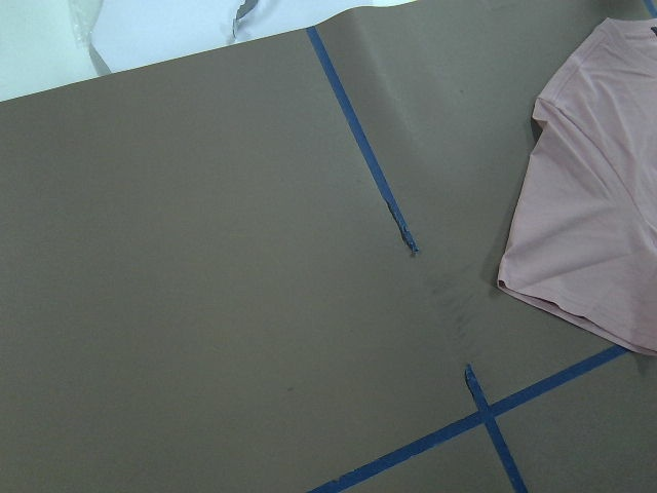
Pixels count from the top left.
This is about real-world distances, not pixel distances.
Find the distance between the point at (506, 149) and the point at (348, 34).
7.8 inches
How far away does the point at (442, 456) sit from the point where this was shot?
15.1 inches
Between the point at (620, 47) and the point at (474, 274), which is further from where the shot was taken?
The point at (620, 47)
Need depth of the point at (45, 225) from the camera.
15.4 inches
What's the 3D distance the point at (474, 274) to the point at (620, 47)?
13.0 inches
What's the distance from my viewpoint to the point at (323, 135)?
17.7 inches
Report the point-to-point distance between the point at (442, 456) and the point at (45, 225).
14.7 inches
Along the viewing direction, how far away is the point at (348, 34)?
19.1 inches
